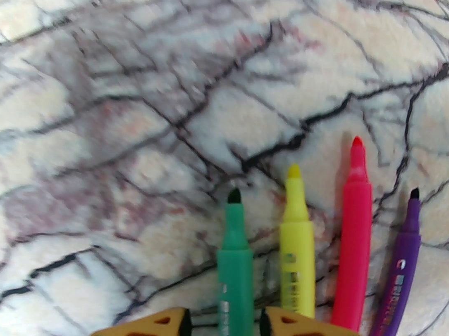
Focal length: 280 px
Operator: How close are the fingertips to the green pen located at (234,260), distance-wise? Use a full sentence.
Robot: The distance from the fingertips to the green pen located at (234,260) is 0.019 m.
